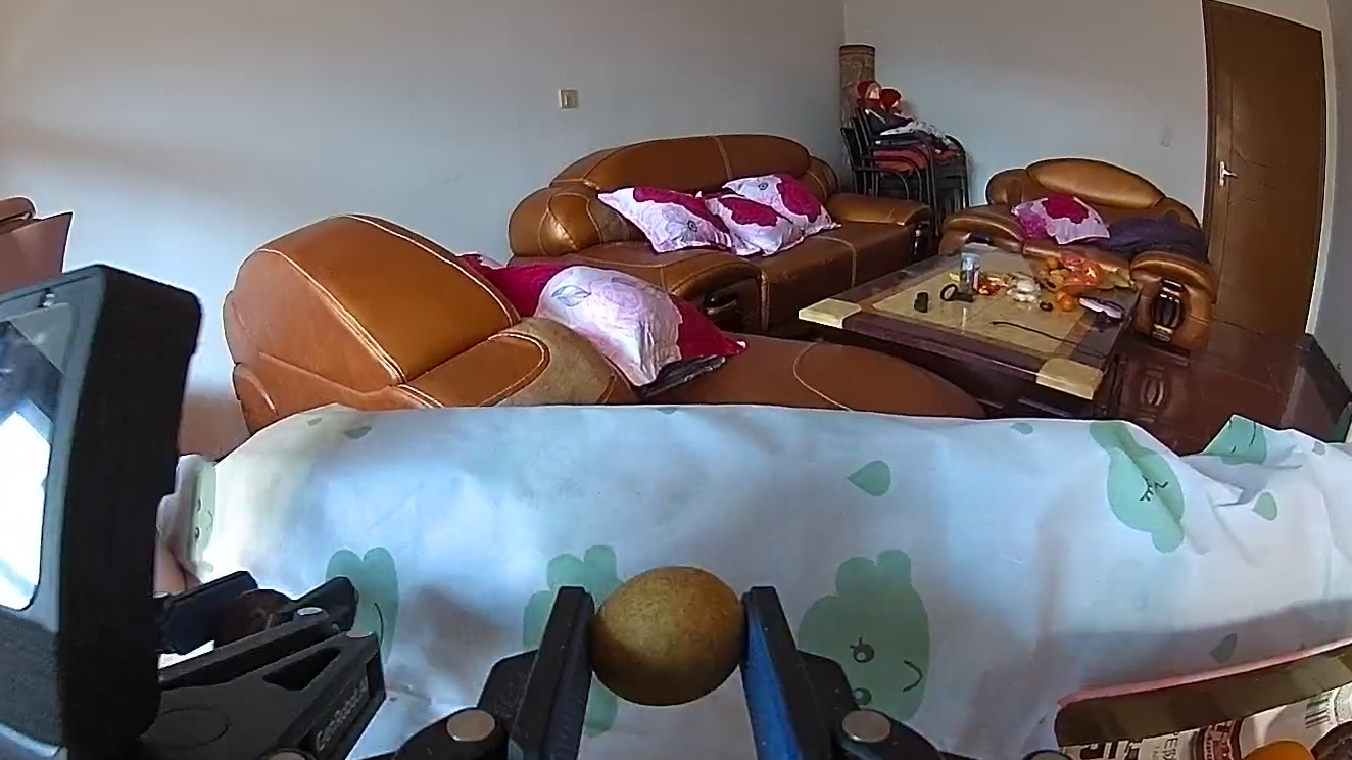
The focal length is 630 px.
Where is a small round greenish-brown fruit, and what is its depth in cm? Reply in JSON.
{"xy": [667, 636], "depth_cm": 10.8}
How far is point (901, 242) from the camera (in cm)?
293.0
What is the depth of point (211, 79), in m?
1.41
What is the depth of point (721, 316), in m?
2.07
